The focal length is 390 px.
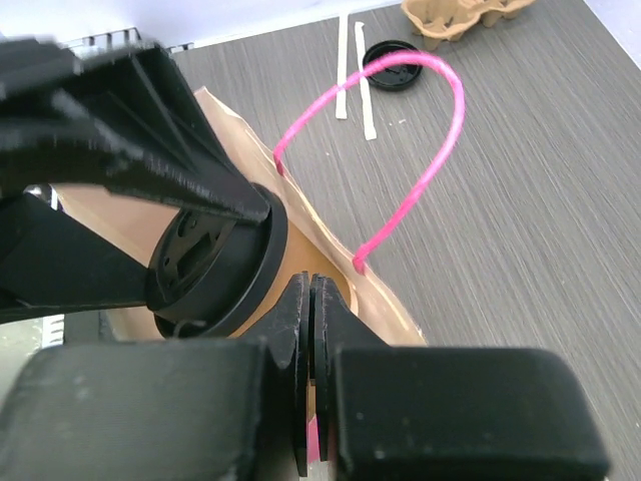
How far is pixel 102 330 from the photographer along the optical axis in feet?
1.486

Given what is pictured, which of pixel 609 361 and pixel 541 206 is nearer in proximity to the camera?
pixel 609 361

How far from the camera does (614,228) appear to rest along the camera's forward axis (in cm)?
47.5

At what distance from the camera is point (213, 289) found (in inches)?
6.62

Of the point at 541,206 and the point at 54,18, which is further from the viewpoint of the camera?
the point at 54,18

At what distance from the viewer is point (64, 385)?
33 millimetres

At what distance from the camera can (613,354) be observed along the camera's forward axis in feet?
1.367

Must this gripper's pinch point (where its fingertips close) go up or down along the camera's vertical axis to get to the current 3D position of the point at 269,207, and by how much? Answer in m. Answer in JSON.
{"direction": "up", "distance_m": 0.033}

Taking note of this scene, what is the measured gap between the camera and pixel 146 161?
0.121 meters

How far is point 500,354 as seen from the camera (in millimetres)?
35

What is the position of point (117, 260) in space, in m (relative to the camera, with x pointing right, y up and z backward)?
(-0.103, -0.010, -0.196)

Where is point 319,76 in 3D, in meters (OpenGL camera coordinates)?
(-0.003, 0.252, -0.603)

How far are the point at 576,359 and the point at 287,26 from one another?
0.635 metres

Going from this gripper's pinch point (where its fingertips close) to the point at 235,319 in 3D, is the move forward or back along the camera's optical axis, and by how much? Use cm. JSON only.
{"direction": "forward", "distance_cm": 2.2}

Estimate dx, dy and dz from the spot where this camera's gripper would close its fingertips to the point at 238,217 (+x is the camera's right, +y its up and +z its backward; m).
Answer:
(-0.033, 0.027, -0.018)

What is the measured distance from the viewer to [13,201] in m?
0.168

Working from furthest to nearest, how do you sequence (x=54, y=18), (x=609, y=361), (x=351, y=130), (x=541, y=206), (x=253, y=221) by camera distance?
1. (x=54, y=18)
2. (x=351, y=130)
3. (x=541, y=206)
4. (x=609, y=361)
5. (x=253, y=221)

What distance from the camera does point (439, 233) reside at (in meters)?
0.485

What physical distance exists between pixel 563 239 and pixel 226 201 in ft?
1.502

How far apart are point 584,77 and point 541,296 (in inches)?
14.10

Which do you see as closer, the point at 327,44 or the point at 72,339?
the point at 72,339

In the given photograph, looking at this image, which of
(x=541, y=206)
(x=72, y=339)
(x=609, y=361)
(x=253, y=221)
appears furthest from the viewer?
(x=541, y=206)

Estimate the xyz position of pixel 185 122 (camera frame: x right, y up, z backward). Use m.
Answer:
(-0.055, 0.047, -0.158)

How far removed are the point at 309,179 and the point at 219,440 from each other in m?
0.506

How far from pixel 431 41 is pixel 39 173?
62.0 cm

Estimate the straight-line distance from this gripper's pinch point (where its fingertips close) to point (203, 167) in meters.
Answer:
0.065

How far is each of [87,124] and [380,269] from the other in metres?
0.397
